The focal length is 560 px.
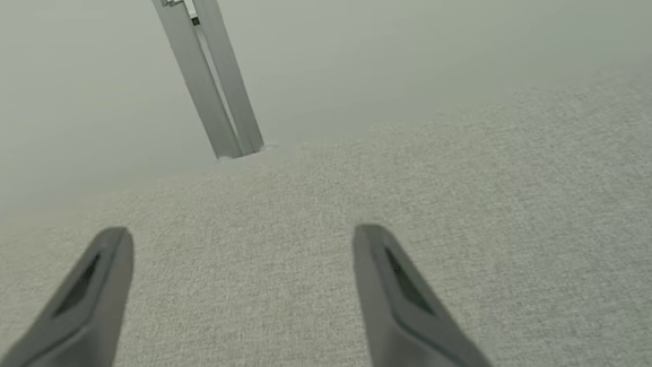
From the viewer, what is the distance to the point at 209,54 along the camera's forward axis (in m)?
0.756

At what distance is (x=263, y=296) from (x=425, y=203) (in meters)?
0.117

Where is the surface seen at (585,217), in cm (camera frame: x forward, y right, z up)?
(32.1, 13.5, -1.8)

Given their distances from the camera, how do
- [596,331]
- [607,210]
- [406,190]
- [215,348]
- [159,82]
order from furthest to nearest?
[159,82], [406,190], [607,210], [215,348], [596,331]

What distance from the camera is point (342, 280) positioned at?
0.314m

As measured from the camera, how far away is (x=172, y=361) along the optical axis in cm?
28.8

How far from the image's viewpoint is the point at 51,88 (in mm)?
764

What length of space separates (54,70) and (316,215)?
56.4cm

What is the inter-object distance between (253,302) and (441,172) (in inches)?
6.20

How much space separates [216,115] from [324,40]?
0.186m

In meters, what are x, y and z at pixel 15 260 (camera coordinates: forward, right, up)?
(0.427, -0.258, -0.065)

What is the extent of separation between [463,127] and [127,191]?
29.4 centimetres

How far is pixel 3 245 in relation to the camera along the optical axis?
46.4 cm

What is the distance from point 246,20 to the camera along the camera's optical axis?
0.733 meters

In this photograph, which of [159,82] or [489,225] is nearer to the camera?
[489,225]

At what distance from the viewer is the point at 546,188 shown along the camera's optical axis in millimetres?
350

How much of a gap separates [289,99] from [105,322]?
721 millimetres

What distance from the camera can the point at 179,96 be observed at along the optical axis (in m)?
0.780

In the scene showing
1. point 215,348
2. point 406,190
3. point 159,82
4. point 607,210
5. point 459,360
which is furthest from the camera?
point 159,82

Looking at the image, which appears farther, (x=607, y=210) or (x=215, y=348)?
(x=607, y=210)

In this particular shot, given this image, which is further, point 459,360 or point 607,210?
point 607,210

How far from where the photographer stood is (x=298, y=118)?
80.5cm

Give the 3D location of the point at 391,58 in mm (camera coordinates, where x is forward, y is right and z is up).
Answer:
(768, 85, 165)
